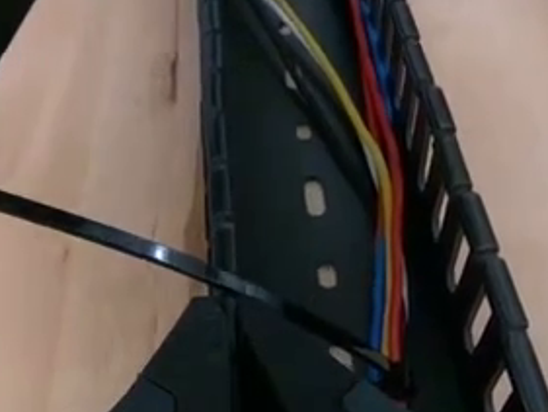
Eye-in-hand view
Input: From point (178, 235), how far is point (215, 334) in cm? Roughly is fine. Format: JSON
Output: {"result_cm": 10}
Input: what is distance of point (213, 354) to the camera
Give it in cm. Roughly is fine. Format: JSON
Output: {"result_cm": 8}
Input: Looking from the camera, how much further away is point (22, 297) than point (469, 403) in cm? Roughly is fine. Format: JSON
Output: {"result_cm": 3}
Input: What depth would a depth sensor at the camera report for point (410, 358) in cm? Roughly is fine. Format: JSON
Output: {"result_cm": 15}
Input: how far apart point (213, 354) and point (469, 403)
Give it in cm. Roughly is fine. Format: JSON
Output: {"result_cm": 8}
Input: Which one's further back, point (215, 334) or point (178, 235)? Format: JSON
Output: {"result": "point (178, 235)"}
Input: Estimate how far point (22, 297) lies from point (410, 358) in the physical scene. Give it in cm. Roughly is fine. Format: JSON
Output: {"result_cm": 11}
Input: How far away does point (49, 94) sit from the point where this was shot in cm? Roughly is fine. Format: JSON
Output: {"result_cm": 22}
